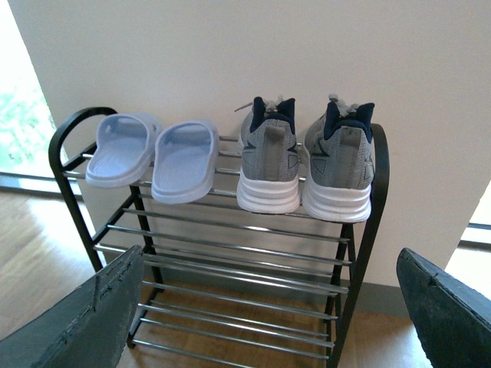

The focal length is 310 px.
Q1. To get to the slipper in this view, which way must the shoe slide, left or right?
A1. Left

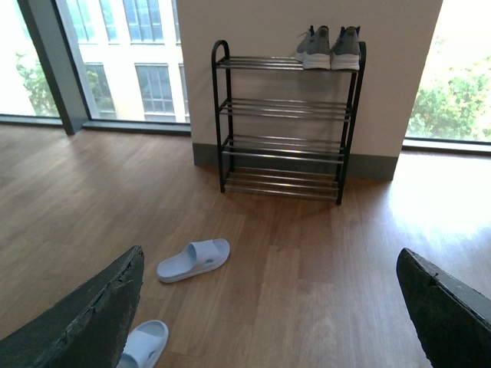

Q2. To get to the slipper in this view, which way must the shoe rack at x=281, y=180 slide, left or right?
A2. Left

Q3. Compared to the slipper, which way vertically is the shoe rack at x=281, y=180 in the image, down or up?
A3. Up

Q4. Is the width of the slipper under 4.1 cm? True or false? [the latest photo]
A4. False

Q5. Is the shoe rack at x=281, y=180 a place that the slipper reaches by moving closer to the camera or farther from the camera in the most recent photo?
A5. Farther

